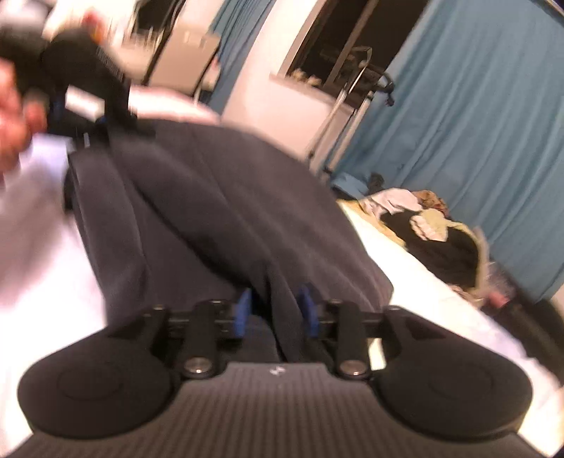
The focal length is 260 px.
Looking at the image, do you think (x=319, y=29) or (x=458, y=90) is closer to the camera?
(x=458, y=90)

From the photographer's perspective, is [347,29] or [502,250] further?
[347,29]

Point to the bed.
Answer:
[42,247]

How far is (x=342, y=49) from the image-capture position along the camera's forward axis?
140.4cm

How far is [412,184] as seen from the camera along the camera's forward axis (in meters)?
1.307

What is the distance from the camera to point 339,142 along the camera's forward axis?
3.743 feet

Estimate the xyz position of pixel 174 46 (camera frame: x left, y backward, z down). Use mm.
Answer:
(464, -901, -805)

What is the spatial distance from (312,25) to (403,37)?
23.94 inches

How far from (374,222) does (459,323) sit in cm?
70.0

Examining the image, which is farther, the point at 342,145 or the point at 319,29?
the point at 319,29

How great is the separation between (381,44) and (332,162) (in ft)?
3.075

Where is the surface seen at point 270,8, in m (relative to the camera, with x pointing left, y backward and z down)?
(0.061, -1.347, -1.503)

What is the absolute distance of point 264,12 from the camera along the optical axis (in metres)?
1.352

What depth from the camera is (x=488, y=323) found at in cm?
36.7

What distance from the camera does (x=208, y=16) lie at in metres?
1.411

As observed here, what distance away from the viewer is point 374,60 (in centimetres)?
131.6

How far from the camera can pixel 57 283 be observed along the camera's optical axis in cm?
12.6

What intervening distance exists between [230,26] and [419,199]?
1.680 metres
